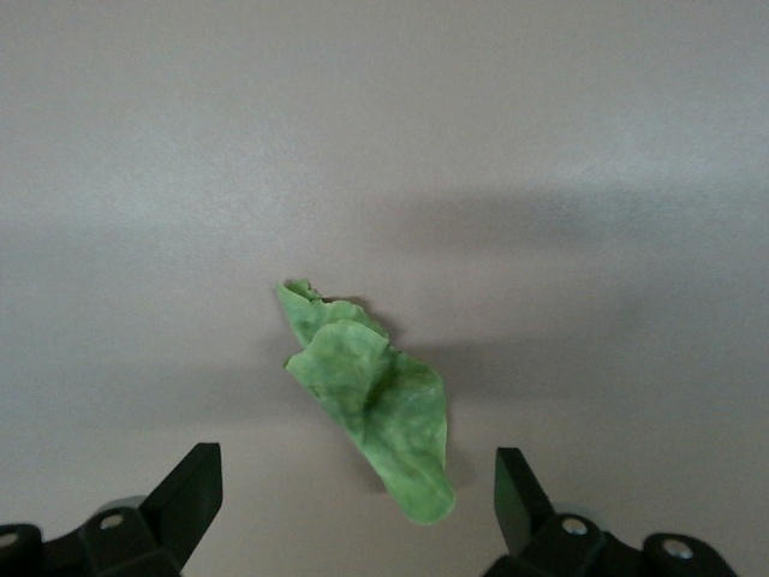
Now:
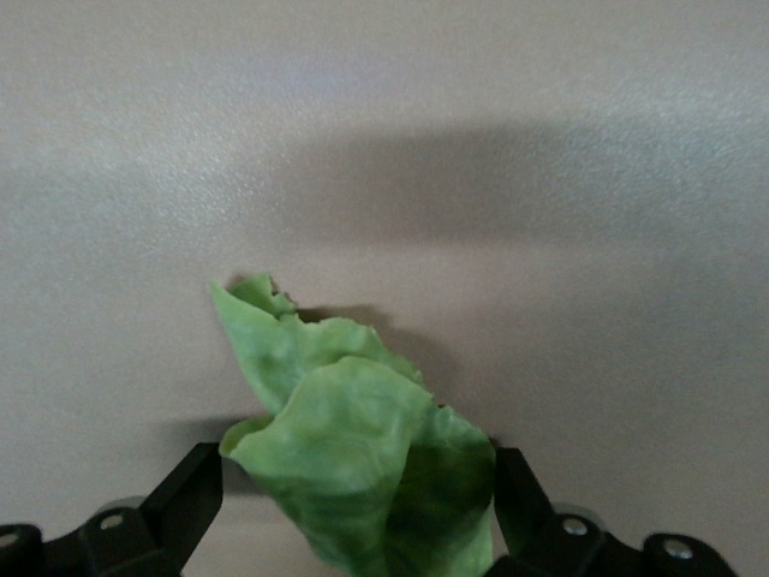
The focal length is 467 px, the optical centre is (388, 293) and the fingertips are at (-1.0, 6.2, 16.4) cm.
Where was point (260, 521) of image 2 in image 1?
[297, 419]
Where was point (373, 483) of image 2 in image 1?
[354, 380]
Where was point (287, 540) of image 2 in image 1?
[312, 431]
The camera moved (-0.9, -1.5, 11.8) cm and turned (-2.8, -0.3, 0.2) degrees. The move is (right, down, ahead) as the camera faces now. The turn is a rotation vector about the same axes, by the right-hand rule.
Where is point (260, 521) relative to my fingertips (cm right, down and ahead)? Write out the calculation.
Match in image 1: (297, 419)
Lens distortion: small
With the camera's turn undone = (297, 419) rotated by (2.8, 0.3, -0.2) degrees = (301, 395)
Shift in y = 395 − 521 = -126 px
Pixels from centre = 395 − 293 = 102 px
Depth = (focal length × move down − pixels from centre × move ahead) ÷ shift = (467 × (-1.5) − 102 × 11.8) ÷ (-126) = (-700.5 − 1203.6) ÷ (-126) = -1904.1 ÷ (-126) = 15.1 cm
Right of the camera = (x − centre x) × depth ÷ focal length = (260 − 388) × 15.1 ÷ 467 = -4.1 cm
Down from the camera = (y − centre y) × depth ÷ focal length = (521 − 293) × 15.1 ÷ 467 = 7.4 cm
Offset = (right, down, depth) − fingertips = (-4.1, 7.4, 15.1) − (-1.0, 6.2, 16.4) = (-3.1, 1.2, -1.3) cm
Between the fingers? maybe
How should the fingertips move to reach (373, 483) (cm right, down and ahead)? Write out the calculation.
Match in image 1: (354, 380)
Lens distortion: small
With the camera's turn undone = (354, 380) rotated by (2.8, 0.3, -0.2) degrees = (357, 357)
Shift in y = 357 − 483 = -126 px
Pixels from centre = 357 − 293 = 64 px
Depth = (focal length × move down − pixels from centre × move ahead) ÷ shift = (467 × (-1.5) − 64 × 11.8) ÷ (-126) = (-700.5 − 755.2) ÷ (-126) = -1455.7 ÷ (-126) = 11.6 cm
Right of the camera = (x − centre x) × depth ÷ focal length = (373 − 388) × 11.6 ÷ 467 = -0.4 cm
Down from the camera = (y − centre y) × depth ÷ focal length = (483 − 293) × 11.6 ÷ 467 = 4.7 cm
Offset = (right, down, depth) − fingertips = (-0.4, 4.7, 11.6) − (-1.0, 6.2, 16.4) = (0.6, -1.5, -4.8) cm
Between the fingers? no
